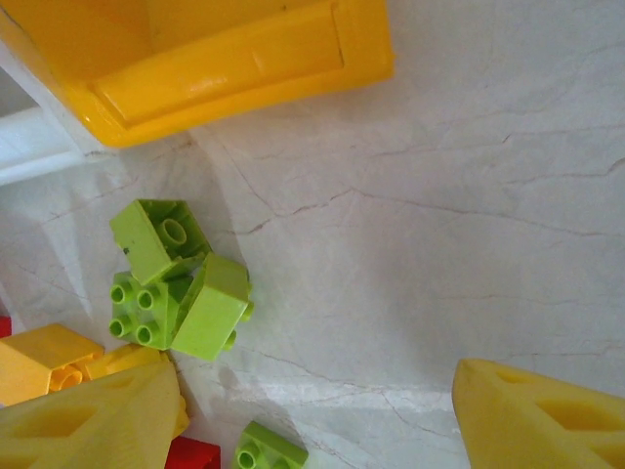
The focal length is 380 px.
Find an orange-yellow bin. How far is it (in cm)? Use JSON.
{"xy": [146, 70], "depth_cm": 13.3}
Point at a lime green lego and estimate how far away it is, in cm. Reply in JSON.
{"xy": [216, 303], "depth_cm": 14.7}
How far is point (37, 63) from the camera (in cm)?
12.9
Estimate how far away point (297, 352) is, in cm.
17.3
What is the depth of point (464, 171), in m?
0.146
